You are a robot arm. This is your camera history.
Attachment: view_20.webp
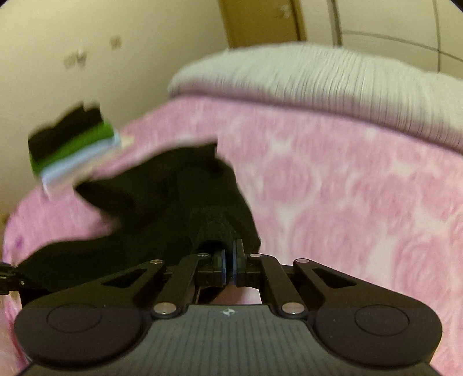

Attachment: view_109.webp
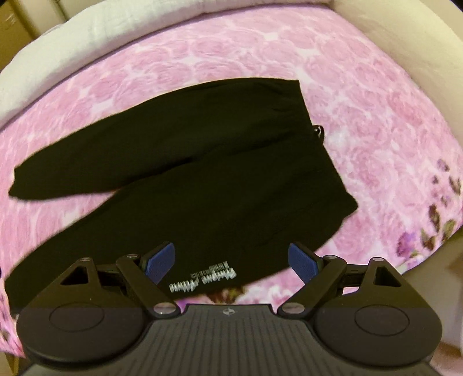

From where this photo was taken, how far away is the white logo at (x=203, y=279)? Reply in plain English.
32.6 cm or so.
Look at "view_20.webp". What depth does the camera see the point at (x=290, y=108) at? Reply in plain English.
Its depth is about 57.6 cm.
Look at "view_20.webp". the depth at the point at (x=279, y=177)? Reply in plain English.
It's about 39.4 cm away.
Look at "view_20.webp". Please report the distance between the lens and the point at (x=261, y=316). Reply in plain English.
The point at (x=261, y=316) sits about 5.5 cm away.
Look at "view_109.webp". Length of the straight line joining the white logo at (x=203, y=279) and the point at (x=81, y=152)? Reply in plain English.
43.7 cm or so.
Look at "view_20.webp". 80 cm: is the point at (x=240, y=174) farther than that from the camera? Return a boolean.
False
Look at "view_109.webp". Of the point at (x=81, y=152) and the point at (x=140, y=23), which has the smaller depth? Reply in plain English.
The point at (x=81, y=152).
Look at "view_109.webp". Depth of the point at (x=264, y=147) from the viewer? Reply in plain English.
About 39.4 cm.
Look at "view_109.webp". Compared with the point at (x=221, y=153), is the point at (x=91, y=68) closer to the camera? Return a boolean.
False
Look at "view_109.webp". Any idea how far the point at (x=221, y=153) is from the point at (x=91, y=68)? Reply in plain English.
68.3 cm
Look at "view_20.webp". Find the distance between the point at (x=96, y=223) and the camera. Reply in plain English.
Roughly 37.0 cm from the viewpoint.
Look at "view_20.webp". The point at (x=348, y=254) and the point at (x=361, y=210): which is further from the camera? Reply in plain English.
The point at (x=361, y=210), by depth.
